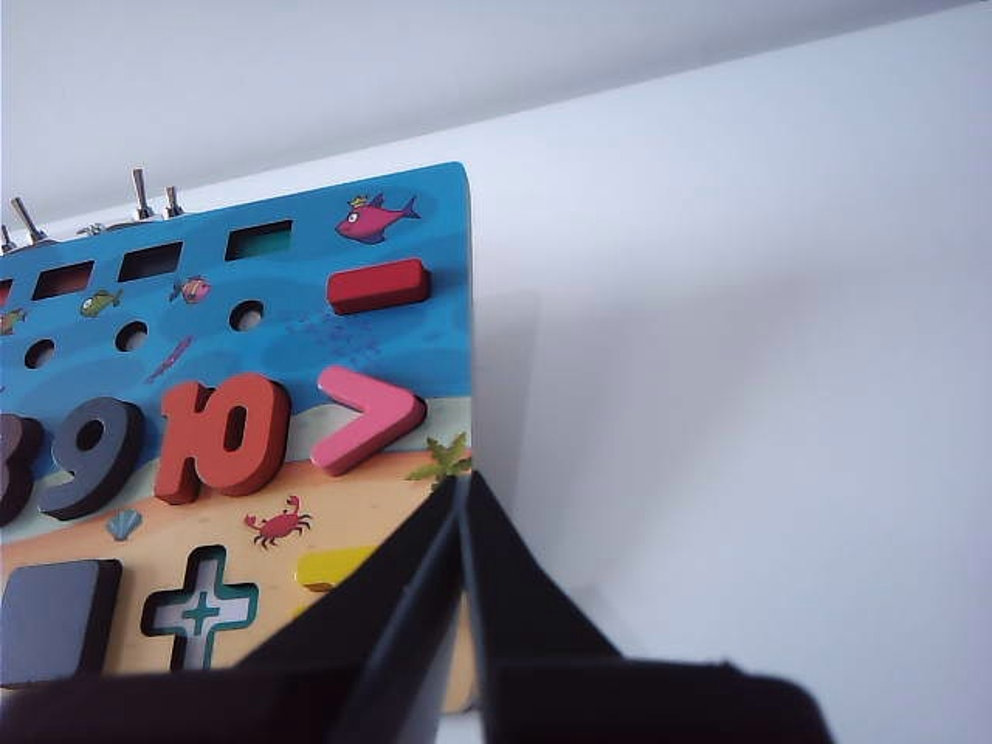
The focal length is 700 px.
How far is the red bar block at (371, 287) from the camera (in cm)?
22.4
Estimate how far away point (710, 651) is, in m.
0.179
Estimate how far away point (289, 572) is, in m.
0.193
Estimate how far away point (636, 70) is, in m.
0.517
